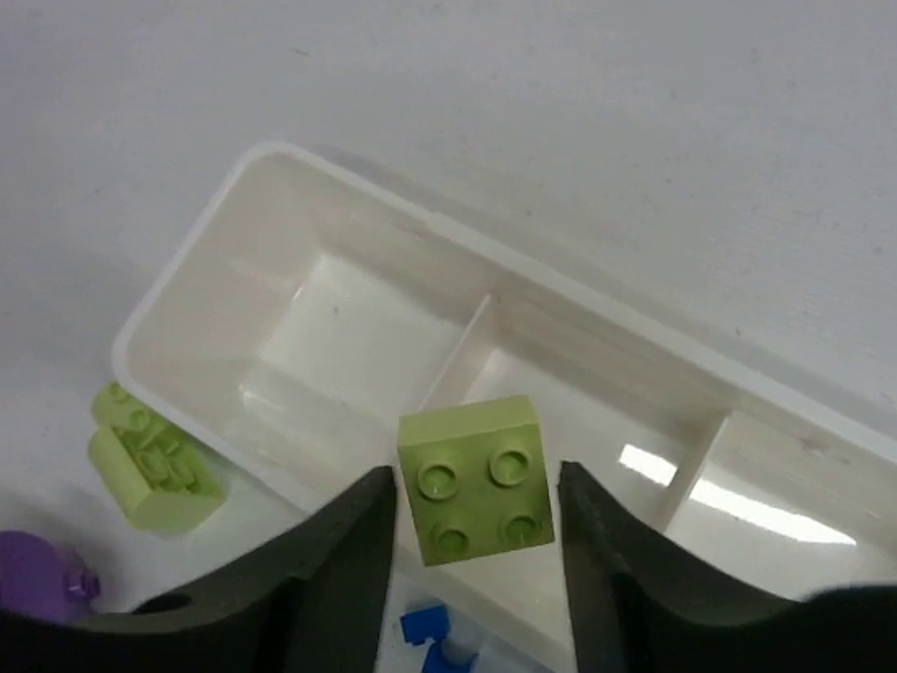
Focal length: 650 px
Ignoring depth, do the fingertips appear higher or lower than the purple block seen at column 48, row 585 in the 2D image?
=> higher
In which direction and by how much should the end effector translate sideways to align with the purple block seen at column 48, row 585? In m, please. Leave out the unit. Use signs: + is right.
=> -0.156
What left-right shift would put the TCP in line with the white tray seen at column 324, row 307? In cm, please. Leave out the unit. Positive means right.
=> -6.7
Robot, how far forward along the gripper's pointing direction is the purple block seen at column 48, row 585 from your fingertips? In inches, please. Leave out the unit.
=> 0.5
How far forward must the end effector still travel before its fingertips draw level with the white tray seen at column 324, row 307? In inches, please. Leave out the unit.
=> 4.7
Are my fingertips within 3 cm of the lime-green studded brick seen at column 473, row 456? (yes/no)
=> yes
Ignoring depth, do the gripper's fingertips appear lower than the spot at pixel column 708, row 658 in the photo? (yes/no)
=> no
